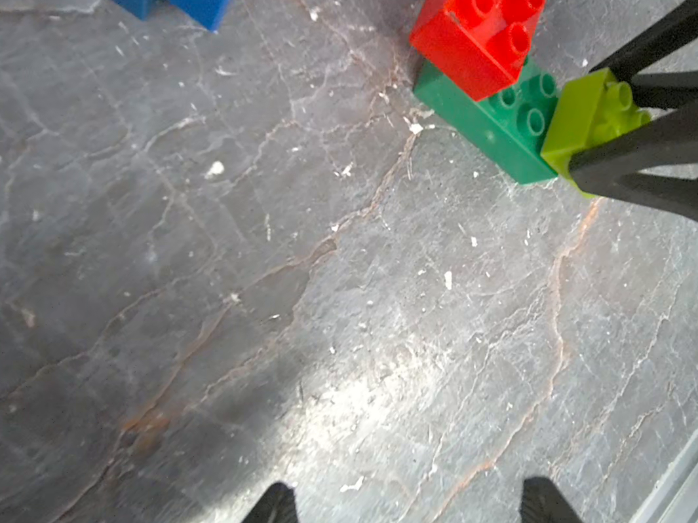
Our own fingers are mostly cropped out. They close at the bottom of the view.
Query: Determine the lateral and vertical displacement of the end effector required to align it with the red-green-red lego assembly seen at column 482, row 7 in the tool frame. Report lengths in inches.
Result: right 1, then up 4
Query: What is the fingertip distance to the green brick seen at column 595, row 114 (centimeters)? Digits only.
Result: 14
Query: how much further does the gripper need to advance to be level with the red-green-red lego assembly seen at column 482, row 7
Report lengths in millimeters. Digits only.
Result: 83
